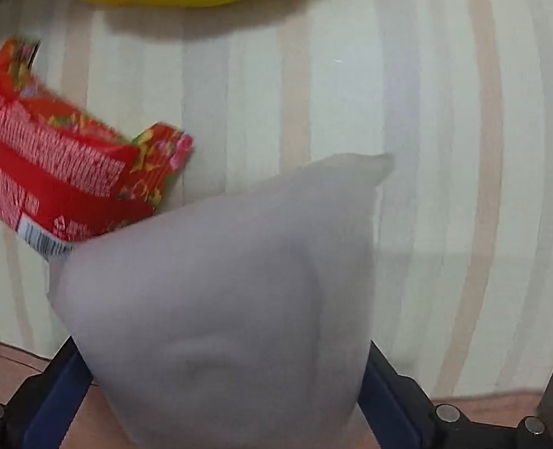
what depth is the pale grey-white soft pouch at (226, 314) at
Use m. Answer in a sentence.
Its depth is about 0.095 meters.
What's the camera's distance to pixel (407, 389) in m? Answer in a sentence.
Pixel (407, 389) sits about 0.087 meters away.
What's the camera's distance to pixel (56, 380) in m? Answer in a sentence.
That's 0.075 meters.
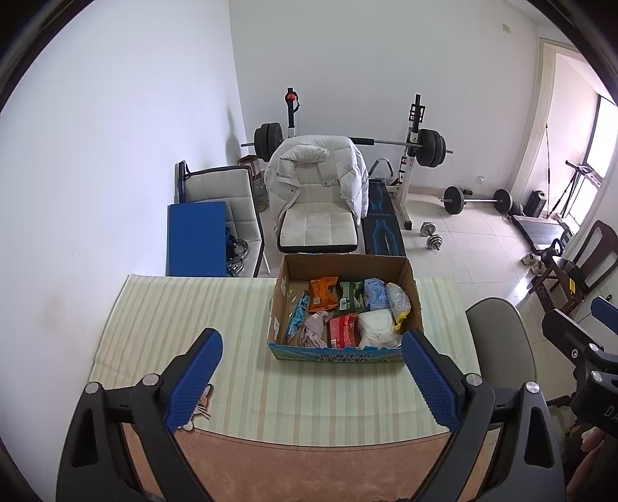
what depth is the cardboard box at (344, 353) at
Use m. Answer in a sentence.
Its depth is about 0.466 meters.
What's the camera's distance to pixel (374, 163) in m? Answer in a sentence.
Pixel (374, 163) sits about 2.002 meters away.
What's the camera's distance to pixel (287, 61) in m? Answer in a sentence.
That's 1.400 meters.
